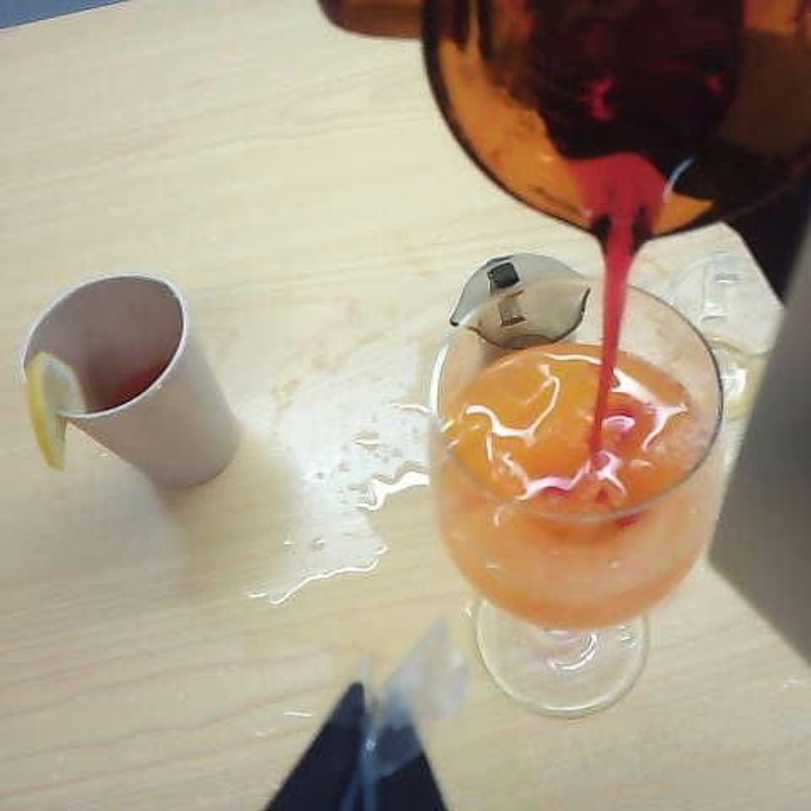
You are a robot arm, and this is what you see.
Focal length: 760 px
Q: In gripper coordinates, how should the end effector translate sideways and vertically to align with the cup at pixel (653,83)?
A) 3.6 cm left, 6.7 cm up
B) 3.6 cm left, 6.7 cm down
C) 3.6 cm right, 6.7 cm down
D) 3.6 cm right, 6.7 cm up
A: D) 3.6 cm right, 6.7 cm up
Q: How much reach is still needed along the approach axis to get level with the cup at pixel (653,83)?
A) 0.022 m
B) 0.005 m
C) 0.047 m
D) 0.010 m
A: C) 0.047 m
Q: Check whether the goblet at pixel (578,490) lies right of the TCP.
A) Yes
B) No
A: A) Yes
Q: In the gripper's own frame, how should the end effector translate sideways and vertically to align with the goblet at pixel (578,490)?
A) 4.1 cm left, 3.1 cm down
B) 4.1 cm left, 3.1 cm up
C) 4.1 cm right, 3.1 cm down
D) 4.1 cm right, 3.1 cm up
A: C) 4.1 cm right, 3.1 cm down
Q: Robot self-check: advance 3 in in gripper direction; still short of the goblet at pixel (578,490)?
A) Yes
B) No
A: A) Yes
